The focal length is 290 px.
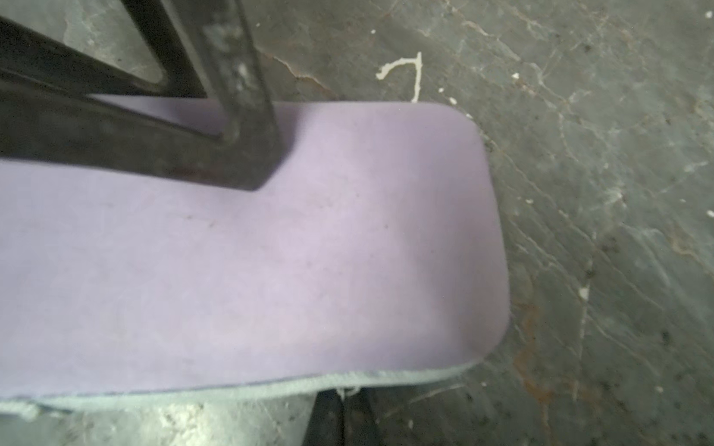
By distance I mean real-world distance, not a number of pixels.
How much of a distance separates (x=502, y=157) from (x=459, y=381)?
0.279ft

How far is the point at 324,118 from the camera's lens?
0.291ft

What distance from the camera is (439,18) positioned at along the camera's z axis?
14.2cm

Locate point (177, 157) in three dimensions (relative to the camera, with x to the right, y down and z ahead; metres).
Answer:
(-0.039, -0.013, 0.061)

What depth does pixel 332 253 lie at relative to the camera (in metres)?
0.08

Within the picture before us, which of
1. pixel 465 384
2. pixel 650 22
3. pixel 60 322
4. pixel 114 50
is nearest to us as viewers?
pixel 60 322

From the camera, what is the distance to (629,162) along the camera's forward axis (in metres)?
0.13

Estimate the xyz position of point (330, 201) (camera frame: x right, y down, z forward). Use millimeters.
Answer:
(-8, -6, 81)

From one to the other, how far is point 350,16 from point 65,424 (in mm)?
184

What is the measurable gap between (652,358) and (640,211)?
0.174ft

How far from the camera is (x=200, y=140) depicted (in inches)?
2.48

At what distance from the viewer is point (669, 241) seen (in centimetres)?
12.1

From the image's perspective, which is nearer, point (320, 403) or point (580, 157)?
point (320, 403)

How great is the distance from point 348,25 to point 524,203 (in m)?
0.11

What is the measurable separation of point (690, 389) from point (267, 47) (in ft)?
0.68

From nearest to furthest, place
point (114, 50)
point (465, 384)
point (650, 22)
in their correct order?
point (465, 384) → point (114, 50) → point (650, 22)

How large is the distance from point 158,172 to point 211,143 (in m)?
0.01

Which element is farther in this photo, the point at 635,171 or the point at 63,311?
the point at 635,171

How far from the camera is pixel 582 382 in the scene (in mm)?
106

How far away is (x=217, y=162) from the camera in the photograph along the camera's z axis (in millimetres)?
67

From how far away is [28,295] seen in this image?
0.07m

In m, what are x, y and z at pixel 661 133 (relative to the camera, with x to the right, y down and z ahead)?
(0.136, -0.037, 0.134)
